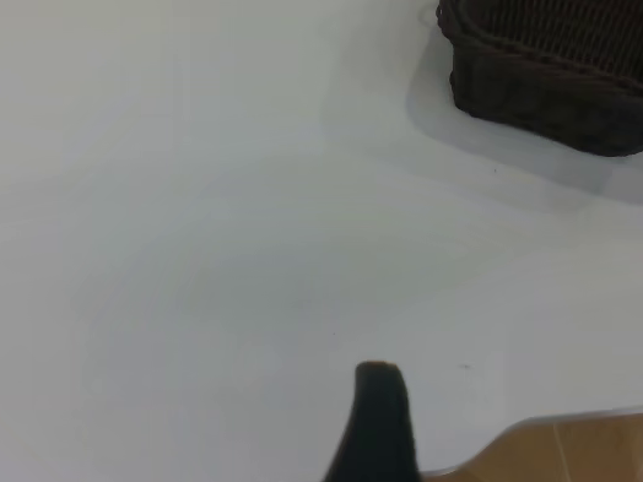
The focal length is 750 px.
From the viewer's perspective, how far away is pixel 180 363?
491 mm

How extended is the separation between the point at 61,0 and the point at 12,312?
272 millimetres

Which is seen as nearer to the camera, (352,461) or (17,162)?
(352,461)

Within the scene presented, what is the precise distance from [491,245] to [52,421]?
1.030ft

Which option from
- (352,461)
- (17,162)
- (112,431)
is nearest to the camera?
(352,461)

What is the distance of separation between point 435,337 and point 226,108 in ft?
0.77

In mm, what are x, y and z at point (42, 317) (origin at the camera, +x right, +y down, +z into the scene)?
(-187, 51, 504)

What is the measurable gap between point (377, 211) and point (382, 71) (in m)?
0.12

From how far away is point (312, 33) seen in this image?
60.8cm

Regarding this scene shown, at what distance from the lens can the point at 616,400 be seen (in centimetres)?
48.4

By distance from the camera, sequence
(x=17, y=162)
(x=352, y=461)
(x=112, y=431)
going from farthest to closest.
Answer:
(x=17, y=162)
(x=112, y=431)
(x=352, y=461)

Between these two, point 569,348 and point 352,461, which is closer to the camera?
point 352,461

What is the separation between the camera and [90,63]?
59.4 cm

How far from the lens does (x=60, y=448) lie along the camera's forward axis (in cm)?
46.8

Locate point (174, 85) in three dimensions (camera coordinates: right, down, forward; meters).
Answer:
(-0.114, -0.122, 0.585)

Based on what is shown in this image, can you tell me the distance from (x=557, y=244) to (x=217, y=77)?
0.28 m

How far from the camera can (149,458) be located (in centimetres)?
46.6

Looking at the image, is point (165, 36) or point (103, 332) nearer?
point (103, 332)

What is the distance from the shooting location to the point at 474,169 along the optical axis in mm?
555

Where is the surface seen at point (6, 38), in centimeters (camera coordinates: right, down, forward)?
(-25.2, -16.3, 60.3)

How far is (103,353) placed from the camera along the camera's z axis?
49.4cm

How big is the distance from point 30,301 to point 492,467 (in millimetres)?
1086

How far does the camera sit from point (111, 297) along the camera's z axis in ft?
1.67
